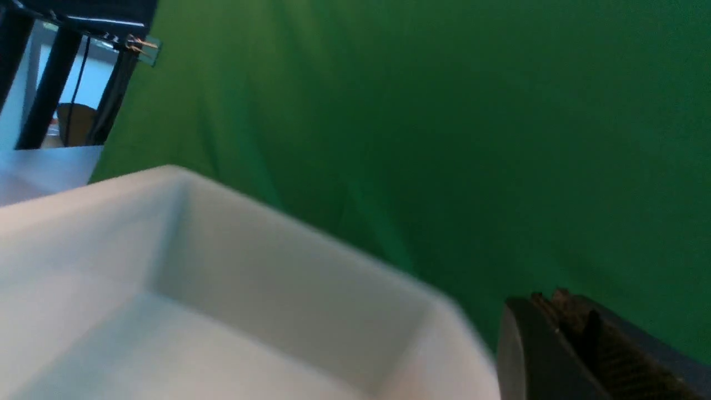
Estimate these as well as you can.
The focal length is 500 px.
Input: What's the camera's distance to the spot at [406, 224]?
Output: 0.657 m
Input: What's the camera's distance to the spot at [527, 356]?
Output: 0.092 m
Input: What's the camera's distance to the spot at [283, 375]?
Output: 0.608 m
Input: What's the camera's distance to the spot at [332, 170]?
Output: 0.662 m
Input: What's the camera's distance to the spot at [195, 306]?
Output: 0.651 m
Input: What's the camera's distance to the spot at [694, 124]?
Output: 0.598 m
